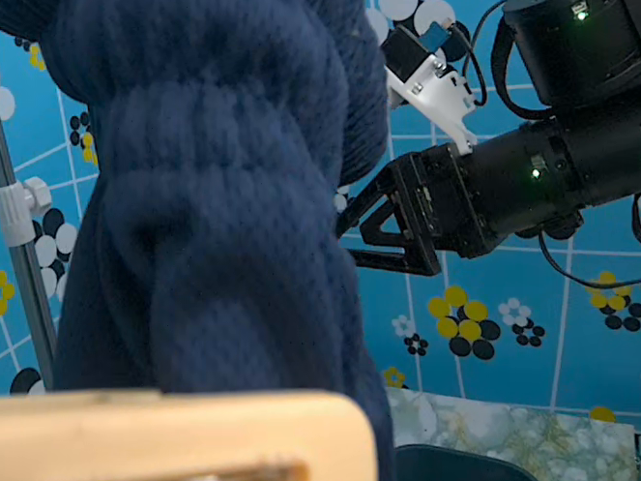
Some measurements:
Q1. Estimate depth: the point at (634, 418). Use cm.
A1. 89.8

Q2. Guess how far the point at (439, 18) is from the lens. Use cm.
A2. 77.7

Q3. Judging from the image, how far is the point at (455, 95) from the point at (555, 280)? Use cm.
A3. 46.8

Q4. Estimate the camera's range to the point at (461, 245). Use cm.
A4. 40.3

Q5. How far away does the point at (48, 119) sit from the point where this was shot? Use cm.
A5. 87.9

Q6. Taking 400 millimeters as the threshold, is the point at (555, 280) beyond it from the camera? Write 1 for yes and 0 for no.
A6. 1

